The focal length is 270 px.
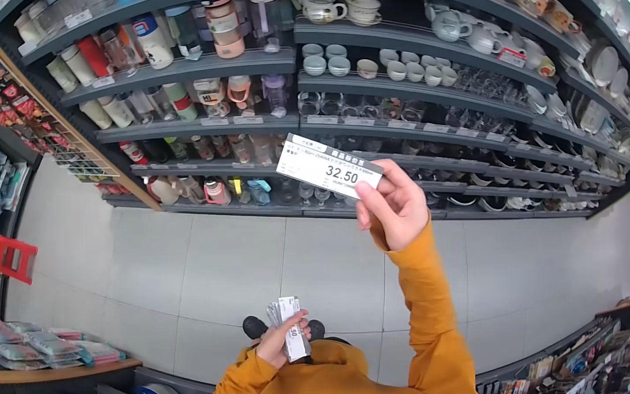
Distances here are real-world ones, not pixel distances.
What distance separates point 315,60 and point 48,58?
952 mm

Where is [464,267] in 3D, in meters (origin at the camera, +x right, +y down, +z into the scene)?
(1.277, 0.575, 1.966)

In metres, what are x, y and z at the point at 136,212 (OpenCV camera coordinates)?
(-1.238, 0.115, 1.599)

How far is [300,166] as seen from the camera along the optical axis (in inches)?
10.14

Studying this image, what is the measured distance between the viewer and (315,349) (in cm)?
58.2

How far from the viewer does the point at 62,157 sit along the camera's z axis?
93.9 cm

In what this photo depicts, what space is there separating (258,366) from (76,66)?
3.345 ft

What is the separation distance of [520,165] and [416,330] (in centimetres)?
125.9

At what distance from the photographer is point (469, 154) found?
109.0 cm

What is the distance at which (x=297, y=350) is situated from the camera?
424 millimetres

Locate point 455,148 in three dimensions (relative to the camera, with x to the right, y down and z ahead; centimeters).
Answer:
(61.2, -20.4, 104.0)

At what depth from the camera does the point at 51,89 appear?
22.17 inches

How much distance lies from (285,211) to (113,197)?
48.94 inches

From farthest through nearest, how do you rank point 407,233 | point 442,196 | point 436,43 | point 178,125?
point 442,196 > point 178,125 > point 436,43 > point 407,233

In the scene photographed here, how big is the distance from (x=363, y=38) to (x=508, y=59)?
1.487 feet

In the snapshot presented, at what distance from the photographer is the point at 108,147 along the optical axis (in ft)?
3.24

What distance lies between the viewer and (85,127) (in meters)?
0.80

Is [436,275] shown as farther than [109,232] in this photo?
No

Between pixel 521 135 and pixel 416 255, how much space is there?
112.3 centimetres

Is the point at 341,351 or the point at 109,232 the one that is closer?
the point at 341,351

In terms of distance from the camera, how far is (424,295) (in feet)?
1.02

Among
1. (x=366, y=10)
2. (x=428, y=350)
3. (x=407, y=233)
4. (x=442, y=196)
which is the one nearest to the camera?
(x=407, y=233)

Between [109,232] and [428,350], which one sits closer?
[428,350]
